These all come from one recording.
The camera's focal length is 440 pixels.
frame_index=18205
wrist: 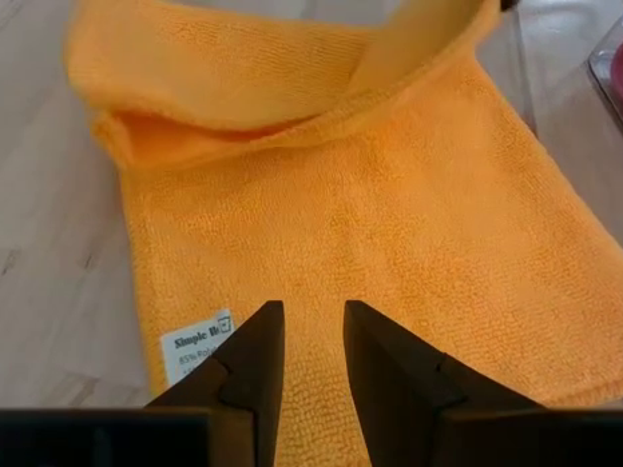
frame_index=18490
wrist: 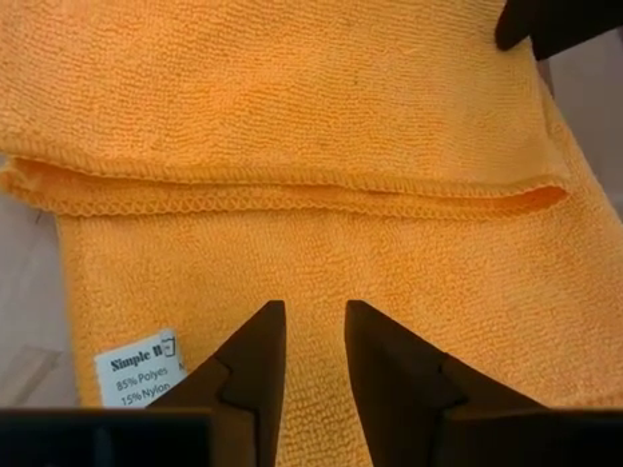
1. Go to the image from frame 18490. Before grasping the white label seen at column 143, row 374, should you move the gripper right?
Nope
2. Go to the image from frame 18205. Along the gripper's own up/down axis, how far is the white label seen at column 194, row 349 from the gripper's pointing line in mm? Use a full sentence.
In end-effector coordinates, the vertical delta from the gripper's pointing axis to the white label seen at column 194, row 349 is 26 millimeters down.
